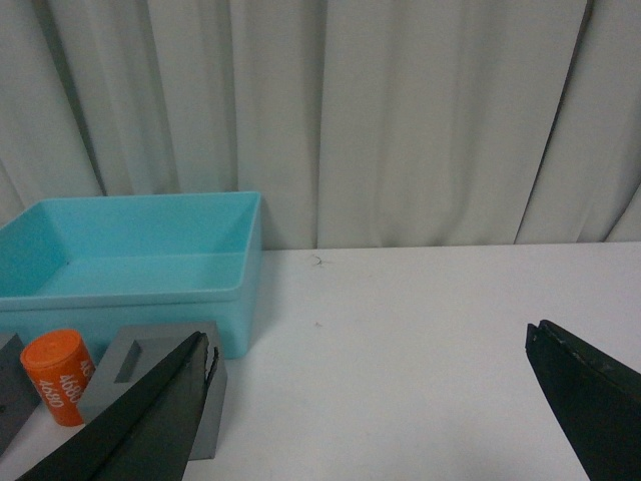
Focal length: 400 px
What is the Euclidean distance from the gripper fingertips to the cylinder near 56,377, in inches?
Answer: Approximately 13.5 inches.
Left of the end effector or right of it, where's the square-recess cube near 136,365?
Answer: Left, judging by the image.
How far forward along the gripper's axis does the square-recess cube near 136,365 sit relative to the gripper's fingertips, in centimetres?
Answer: About 17.1 centimetres.
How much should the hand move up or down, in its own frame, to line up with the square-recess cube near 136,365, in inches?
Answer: It's 7.6 inches down.
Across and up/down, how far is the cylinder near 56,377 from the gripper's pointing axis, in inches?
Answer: Go 9.2 inches left and 7.7 inches down.
